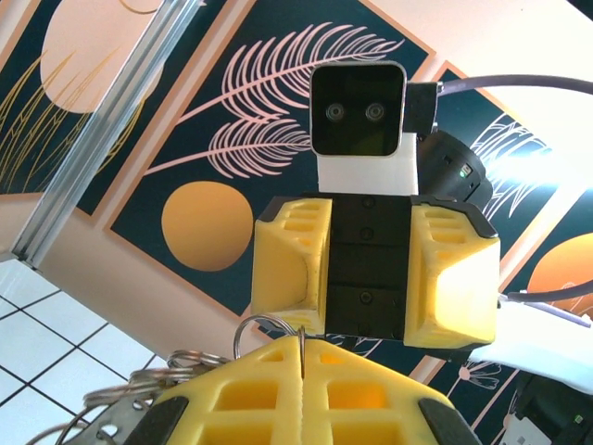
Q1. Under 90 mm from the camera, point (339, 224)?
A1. no

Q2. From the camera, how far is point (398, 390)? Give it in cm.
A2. 6.6 cm

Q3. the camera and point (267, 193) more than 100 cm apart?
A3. no

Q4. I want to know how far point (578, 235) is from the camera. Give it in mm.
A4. 705 mm

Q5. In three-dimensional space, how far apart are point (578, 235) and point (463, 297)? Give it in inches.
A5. 30.9 in

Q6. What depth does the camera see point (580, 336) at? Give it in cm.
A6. 33.6 cm

